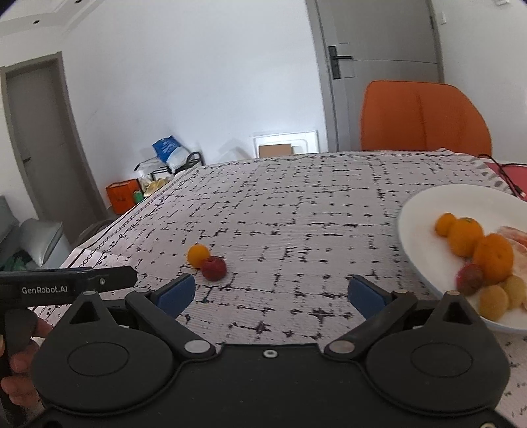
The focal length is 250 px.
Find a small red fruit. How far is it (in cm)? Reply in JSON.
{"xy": [213, 266], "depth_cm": 22.4}
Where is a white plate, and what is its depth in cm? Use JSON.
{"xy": [443, 198], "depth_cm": 22.3}
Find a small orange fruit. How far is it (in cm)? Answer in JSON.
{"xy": [465, 232], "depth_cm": 16.7}
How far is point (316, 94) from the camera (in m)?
1.484
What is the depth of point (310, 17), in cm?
118.6
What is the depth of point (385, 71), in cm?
126.6
